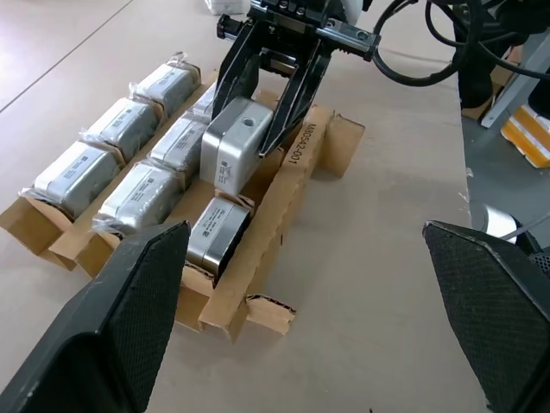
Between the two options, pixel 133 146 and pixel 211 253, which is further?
pixel 133 146

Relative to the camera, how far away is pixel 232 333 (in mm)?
166

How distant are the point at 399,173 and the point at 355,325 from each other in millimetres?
130

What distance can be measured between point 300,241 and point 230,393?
95 millimetres

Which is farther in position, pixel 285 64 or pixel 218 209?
pixel 285 64

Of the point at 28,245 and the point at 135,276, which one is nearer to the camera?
the point at 135,276

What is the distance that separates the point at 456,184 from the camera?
0.264 meters

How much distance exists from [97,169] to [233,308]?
0.111 m

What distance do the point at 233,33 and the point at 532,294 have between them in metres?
0.207

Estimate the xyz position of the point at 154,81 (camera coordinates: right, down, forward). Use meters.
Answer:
(-0.085, -0.088, 0.239)

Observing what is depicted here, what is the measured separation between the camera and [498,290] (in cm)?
6.7

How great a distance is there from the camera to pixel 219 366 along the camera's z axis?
166 mm

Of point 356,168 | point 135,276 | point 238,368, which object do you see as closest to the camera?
point 135,276

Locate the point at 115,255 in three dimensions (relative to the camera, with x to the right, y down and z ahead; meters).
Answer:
(-0.035, 0.011, 0.074)

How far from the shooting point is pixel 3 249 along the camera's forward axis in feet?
0.629

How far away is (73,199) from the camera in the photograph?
0.590 ft

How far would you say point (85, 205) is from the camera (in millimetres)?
186

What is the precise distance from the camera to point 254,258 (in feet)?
0.579

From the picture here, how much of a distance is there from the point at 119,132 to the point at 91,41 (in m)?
0.183

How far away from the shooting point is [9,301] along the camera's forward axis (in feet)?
0.569

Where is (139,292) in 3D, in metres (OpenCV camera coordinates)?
(-0.027, 0.017, 0.068)

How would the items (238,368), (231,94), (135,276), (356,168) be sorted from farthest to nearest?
(356,168) > (231,94) > (238,368) > (135,276)

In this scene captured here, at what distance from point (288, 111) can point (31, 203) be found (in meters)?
0.151
